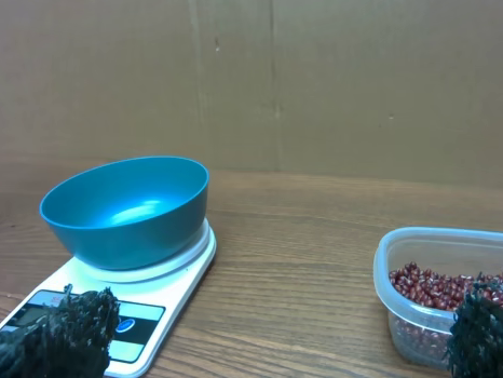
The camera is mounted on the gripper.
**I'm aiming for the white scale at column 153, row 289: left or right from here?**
Left!

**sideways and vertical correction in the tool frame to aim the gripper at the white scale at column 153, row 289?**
It's 133 mm to the left and 166 mm down in the gripper's frame.

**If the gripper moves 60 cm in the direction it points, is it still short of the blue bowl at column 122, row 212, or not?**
Nope.

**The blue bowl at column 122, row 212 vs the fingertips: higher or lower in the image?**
The blue bowl at column 122, row 212 is higher in the image.

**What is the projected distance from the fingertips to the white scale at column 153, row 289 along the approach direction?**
About 194 mm, forward only.

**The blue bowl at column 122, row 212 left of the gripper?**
Yep.

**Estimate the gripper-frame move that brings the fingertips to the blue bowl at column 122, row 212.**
In the end effector's own frame, reaching the blue bowl at column 122, row 212 takes a move of 209 mm to the left, 144 mm down and 306 mm forward.

